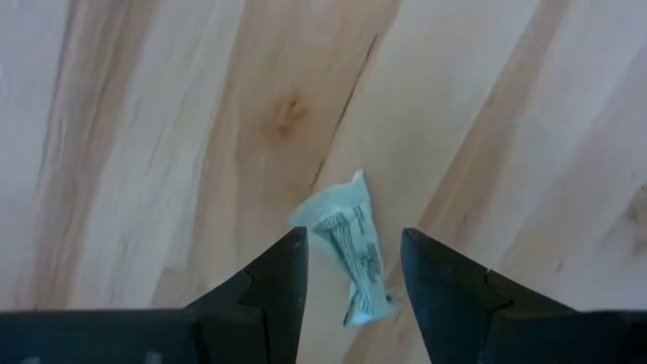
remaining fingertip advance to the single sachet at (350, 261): 0.6in
